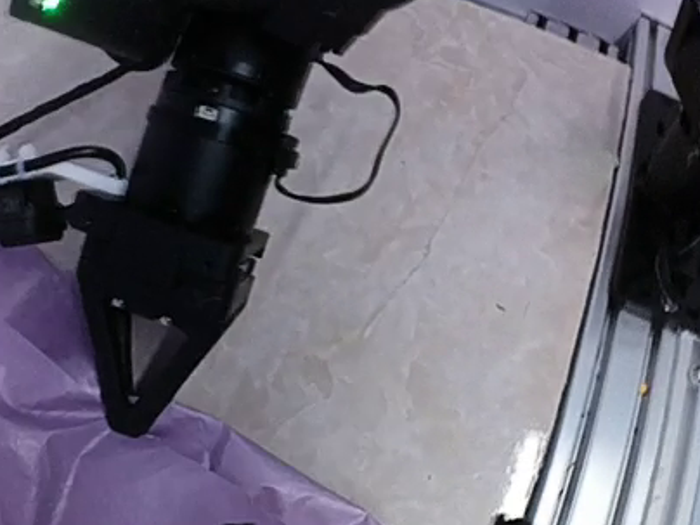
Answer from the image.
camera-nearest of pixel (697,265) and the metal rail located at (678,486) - The metal rail located at (678,486)
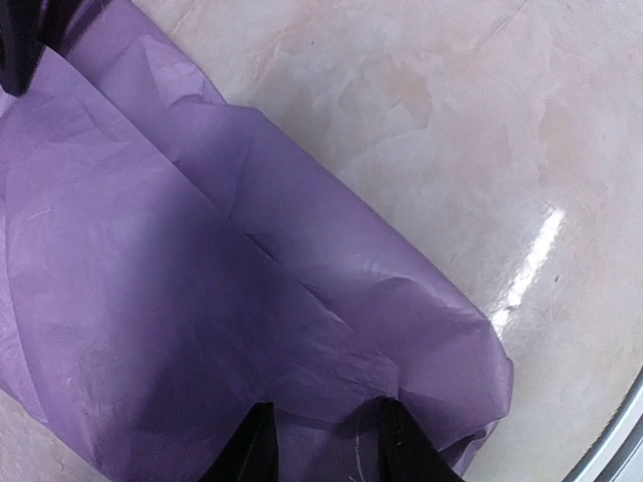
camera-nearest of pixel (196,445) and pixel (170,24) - Pixel (196,445)
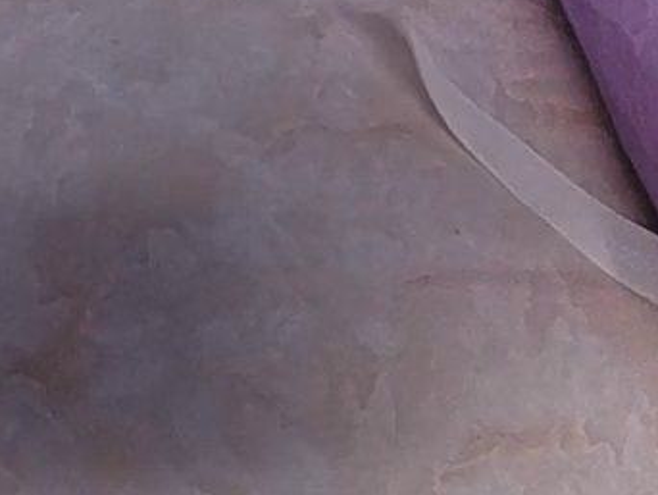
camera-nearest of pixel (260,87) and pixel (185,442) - Pixel (185,442)
